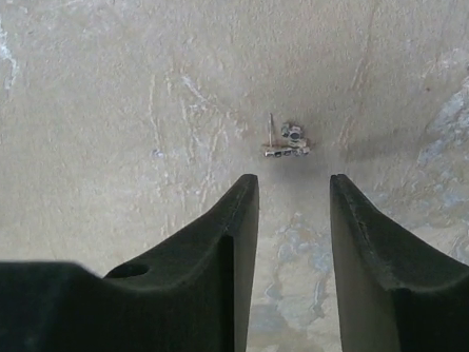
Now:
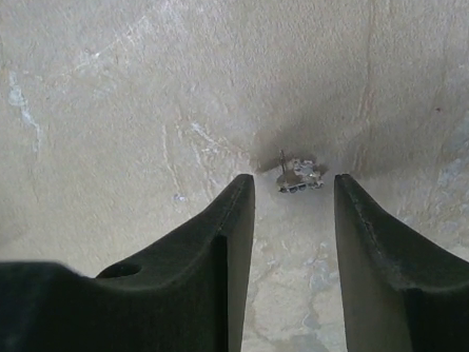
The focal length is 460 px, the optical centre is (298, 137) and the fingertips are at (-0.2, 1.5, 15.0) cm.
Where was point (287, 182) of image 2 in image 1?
[272, 146]
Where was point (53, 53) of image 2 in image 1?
out of view
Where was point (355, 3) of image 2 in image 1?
out of view
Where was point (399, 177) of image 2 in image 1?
[382, 153]
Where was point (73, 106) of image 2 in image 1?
[57, 45]
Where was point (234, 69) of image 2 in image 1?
[236, 25]
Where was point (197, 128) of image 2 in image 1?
[188, 82]
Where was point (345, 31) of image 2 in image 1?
[351, 0]
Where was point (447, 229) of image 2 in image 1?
[418, 208]
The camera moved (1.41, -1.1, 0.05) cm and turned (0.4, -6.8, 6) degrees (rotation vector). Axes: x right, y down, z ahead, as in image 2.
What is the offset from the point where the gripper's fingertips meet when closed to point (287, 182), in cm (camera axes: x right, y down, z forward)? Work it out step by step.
Same point in image 1: (272, 146)
Lens distortion: small
Corrected for the turn = (272, 146) rotated by (-0.4, 6.8, -6) degrees = (328, 149)
Parallax in x = 328 − 287 = 41 px
Pixels from centre = 328 − 298 = 30 px
Depth = (focal length × move right − pixels from centre × move ahead) ÷ parallax = (460 × 1.41 − 30 × 0.05) ÷ 41 = (648.6 − 1.5) ÷ 41 = 647.1 ÷ 41 = 15.8 cm
Right of the camera = (x − centre x) × depth ÷ focal length = (287 − 298) × 15.8 ÷ 460 = -0.4 cm
Down from the camera = (y − centre y) × depth ÷ focal length = (182 − 137) × 15.8 ÷ 460 = 1.5 cm
From the fingertips = (right, down, depth) − fingertips = (-0.4, 1.5, 15.8) − (-0.2, 1.5, 15.0) = (-0.2, 0.0, 0.8) cm
Would the fingertips close on that exact spot? yes
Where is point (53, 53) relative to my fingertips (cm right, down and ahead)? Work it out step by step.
Same point in image 1: out of view, so can't triangulate
Depth by eye ≈ 14.7 cm
Right of the camera = (x − centre x) × depth ÷ focal length = (53 − 298) × 14.7 ÷ 460 = -7.8 cm
Down from the camera = (y − centre y) × depth ÷ focal length = (53 − 137) × 14.7 ÷ 460 = -2.7 cm
From the fingertips = (right, down, depth) − fingertips = (-7.8, -2.7, 14.7) − (-0.2, 1.5, 15.0) = (-7.6, -4.2, -0.3) cm
Would the fingertips close on that exact spot? no
